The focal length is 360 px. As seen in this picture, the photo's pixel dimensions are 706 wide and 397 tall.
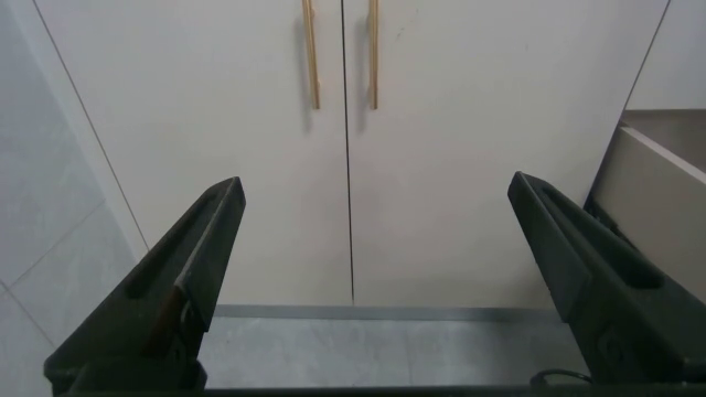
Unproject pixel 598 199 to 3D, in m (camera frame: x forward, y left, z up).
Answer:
(0.615, -0.422, 0.006)

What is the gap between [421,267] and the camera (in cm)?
72.9

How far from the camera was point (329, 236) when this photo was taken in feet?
2.248

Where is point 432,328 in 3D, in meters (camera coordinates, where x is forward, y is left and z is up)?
(0.885, -0.196, -0.311)

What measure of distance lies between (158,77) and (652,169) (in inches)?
28.17

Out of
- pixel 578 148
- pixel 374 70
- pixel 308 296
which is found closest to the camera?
pixel 374 70

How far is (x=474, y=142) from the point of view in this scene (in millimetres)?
558

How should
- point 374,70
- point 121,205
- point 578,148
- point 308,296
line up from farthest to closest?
1. point 308,296
2. point 121,205
3. point 578,148
4. point 374,70

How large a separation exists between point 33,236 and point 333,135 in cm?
46.4

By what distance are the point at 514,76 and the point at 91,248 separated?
738 mm

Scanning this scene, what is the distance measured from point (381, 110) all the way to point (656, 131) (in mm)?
424

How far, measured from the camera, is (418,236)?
677 mm

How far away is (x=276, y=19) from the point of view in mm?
461

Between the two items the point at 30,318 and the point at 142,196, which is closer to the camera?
the point at 30,318

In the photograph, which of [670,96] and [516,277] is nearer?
[670,96]

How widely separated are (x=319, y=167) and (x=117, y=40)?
33.1 cm

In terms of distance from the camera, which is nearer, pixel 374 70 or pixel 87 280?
pixel 374 70

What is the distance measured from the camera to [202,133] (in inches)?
22.21

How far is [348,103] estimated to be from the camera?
525 mm

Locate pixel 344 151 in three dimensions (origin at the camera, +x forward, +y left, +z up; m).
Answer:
(0.574, 0.014, 0.081)

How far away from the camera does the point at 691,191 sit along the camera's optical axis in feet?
1.450

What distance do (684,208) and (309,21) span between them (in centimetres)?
53.2

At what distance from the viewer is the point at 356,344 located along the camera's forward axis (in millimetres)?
861
